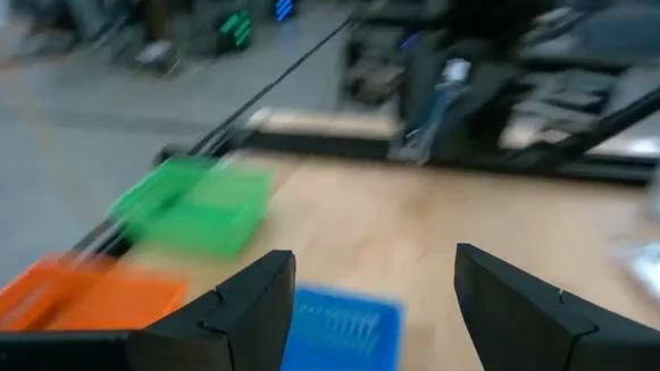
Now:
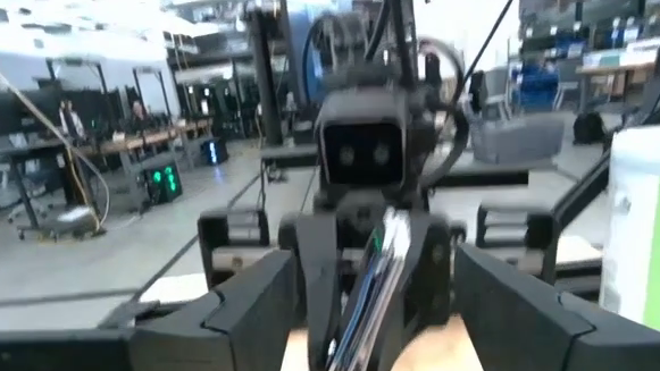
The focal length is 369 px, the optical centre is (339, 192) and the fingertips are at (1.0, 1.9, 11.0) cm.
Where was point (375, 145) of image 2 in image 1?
[493, 3]
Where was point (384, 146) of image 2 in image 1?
[500, 5]
